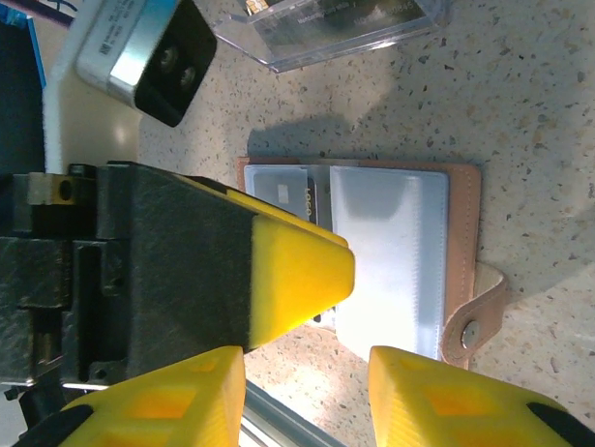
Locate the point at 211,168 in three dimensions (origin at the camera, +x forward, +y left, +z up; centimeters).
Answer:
(29.1, 6.6, 4.2)

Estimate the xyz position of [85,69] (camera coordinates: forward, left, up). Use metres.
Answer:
(0.126, 0.071, 0.051)

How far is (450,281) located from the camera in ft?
0.529

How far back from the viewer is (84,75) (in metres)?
0.127

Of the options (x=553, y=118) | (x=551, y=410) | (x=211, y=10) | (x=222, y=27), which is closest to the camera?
(x=551, y=410)

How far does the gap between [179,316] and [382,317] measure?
117 mm

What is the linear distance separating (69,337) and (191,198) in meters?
0.054

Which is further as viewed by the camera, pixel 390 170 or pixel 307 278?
pixel 390 170

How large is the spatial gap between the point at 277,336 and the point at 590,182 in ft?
0.378

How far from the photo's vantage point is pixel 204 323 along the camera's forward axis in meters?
0.098

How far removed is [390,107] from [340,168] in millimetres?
37

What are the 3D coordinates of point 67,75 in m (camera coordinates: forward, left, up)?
(0.125, 0.076, 0.049)

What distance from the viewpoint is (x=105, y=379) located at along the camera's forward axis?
10.6 cm

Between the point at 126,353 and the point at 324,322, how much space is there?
5.76 inches

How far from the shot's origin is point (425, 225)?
0.532 ft

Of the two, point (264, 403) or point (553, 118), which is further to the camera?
point (264, 403)

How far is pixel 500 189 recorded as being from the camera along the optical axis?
0.146m

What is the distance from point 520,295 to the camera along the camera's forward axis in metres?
0.148

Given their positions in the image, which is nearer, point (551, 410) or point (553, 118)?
point (551, 410)

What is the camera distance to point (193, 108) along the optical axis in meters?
0.292

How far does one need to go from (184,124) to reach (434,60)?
21.2 cm

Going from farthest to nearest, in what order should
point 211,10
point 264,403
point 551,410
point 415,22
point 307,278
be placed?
point 264,403 → point 211,10 → point 415,22 → point 307,278 → point 551,410

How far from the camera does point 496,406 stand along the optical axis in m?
0.062
